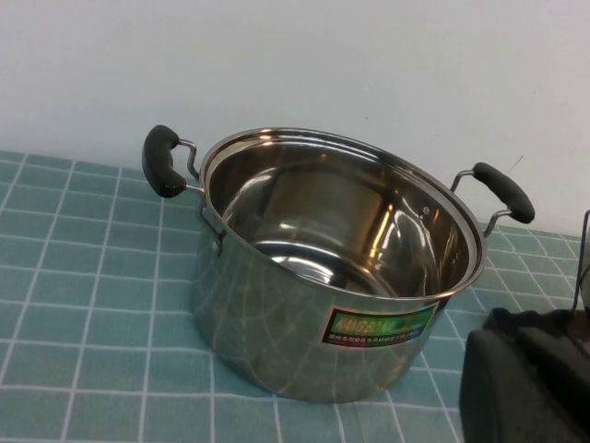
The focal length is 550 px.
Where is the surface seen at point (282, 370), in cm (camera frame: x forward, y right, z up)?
(43.0, -0.7, -10.9)

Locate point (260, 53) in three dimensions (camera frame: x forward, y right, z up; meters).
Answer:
(0.611, -0.034, 0.191)

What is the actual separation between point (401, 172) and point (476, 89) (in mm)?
191

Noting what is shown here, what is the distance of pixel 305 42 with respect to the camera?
23.92 inches

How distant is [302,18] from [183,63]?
13.7 cm

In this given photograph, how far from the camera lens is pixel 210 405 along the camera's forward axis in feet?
1.393

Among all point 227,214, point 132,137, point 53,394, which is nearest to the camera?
point 53,394

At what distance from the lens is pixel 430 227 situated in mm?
523

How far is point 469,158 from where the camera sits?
714 millimetres

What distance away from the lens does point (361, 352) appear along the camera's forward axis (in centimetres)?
41.4

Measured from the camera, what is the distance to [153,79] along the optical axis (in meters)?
0.619

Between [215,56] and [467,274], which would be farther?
[215,56]

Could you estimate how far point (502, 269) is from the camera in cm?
69.1

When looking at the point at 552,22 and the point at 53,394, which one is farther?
the point at 552,22

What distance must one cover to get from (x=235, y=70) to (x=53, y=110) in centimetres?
21.0

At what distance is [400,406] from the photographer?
468 millimetres

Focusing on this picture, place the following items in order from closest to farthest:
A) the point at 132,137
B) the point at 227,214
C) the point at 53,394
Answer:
the point at 53,394 < the point at 227,214 < the point at 132,137

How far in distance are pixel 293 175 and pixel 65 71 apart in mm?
276

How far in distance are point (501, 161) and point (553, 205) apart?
0.115 m

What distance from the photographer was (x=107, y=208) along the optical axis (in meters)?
0.597

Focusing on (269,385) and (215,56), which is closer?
(269,385)

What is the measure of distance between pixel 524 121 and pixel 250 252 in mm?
459

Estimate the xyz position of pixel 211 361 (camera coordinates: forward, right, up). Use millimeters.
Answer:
(460, -66, -109)
